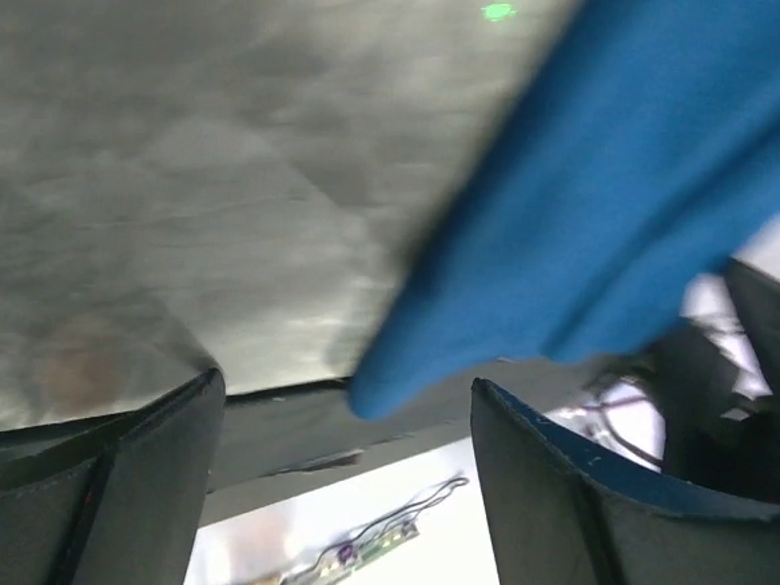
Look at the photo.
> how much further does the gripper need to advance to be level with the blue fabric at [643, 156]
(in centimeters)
4.1 cm
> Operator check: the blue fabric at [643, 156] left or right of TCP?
Right
